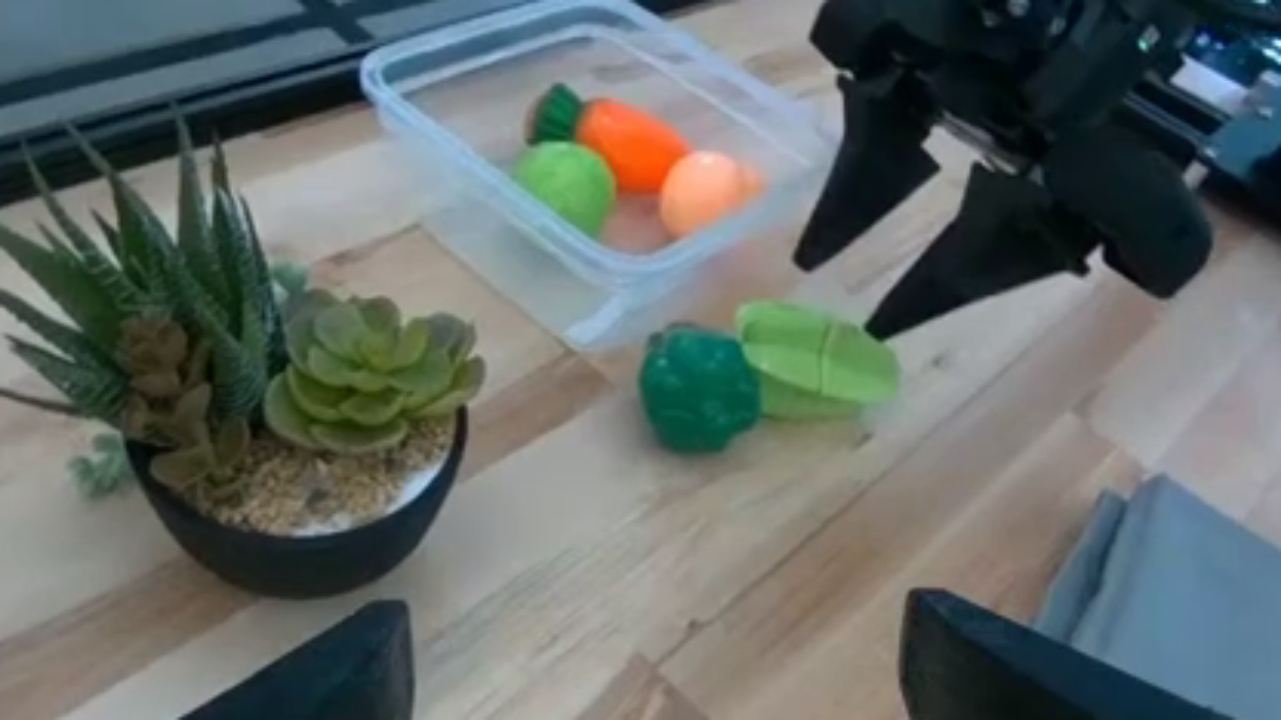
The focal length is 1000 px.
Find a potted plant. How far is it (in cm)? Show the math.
Location: (281, 395)
Edge pixels: (40, 236), (435, 514)
Size in the image = sqrt((435 - 40)**2 + (514 - 236)**2) = 483 px
Actual size ~ 14.4 cm
Depth = focal length * actual size / size in the image = 1000 * 14.4 / 483 = 29.8 cm
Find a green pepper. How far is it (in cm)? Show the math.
Location: (697, 380)
Edge pixels: (700, 327), (700, 450)
Size in the image = 450 - 327 = 123 px
Actual size ~ 4.8 cm
Depth = focal length * actual size / size in the image = 1000 * 4.8 / 123 = 39.0 cm
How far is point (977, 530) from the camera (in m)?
0.410
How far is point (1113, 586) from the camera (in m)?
0.368
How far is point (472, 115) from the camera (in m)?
0.491
